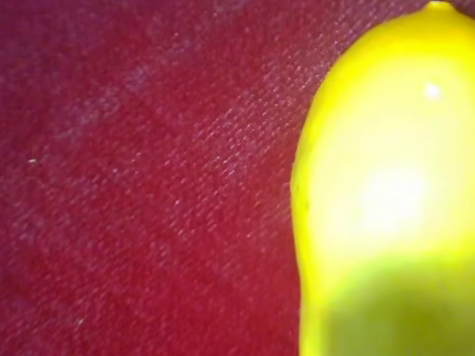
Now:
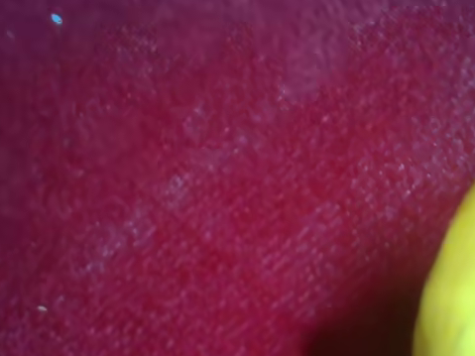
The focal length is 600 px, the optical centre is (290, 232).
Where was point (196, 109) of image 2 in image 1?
[155, 18]
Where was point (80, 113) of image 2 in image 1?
[71, 16]
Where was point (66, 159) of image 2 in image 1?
[58, 49]
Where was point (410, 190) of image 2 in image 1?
[304, 85]
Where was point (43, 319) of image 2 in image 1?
[32, 170]
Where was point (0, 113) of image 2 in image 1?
[12, 13]
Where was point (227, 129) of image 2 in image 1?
[176, 34]
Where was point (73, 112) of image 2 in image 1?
[66, 15]
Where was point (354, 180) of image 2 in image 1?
[265, 76]
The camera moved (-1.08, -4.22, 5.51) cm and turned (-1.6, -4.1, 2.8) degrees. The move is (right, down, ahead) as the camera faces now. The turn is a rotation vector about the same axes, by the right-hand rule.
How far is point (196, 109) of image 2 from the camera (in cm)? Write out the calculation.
In image 1: (155, 18)
Lens distortion: small
Without the rotation = (155, 18) rotated by (1.6, 4.1, -2.8) degrees = (188, 8)
Shift in y = 8 - 109 = -101 px
Pixels from centre = 8 - 232 = -224 px
Depth = (focal length * move down - pixels from centre * move ahead) / shift = (600 * (-4.22) - (-224) * 5.51) / (-101) = (-2532 - (-1234.24)) / (-101) = -1297.76 / (-101) = 12.8 cm
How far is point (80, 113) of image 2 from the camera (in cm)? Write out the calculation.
In image 1: (71, 16)
Lens distortion: small
Without the rotation = (71, 16) rotated by (1.6, 4.1, -2.8) degrees = (106, 12)
Shift in y = 12 - 113 = -101 px
Pixels from centre = 12 - 232 = -220 px
Depth = (focal length * move down - pixels from centre * move ahead) / shift = (600 * (-4.22) - (-220) * 5.51) / (-101) = (-2532 - (-1212.2)) / (-101) = -1319.8 / (-101) = 13.1 cm
